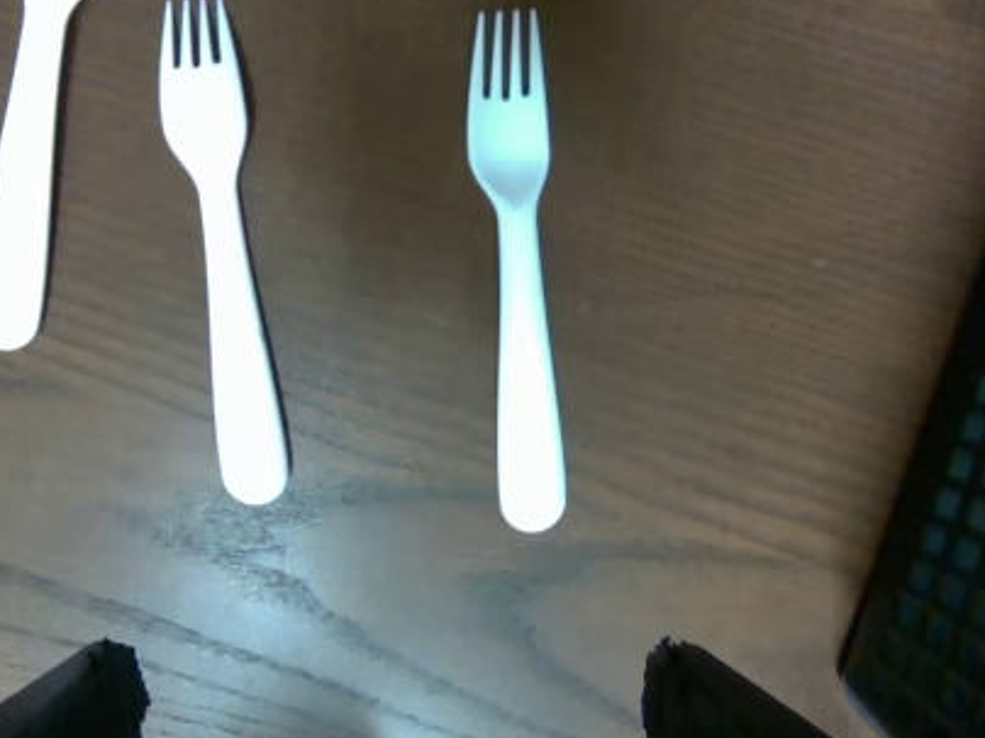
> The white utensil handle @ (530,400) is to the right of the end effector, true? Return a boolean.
true
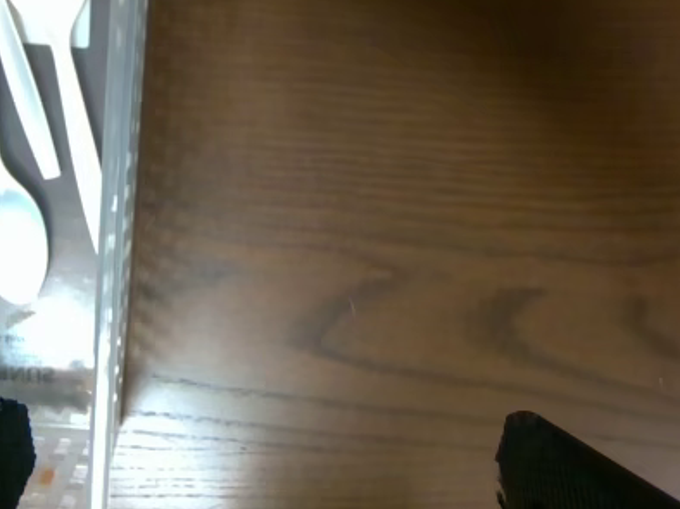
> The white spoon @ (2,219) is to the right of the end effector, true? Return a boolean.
false
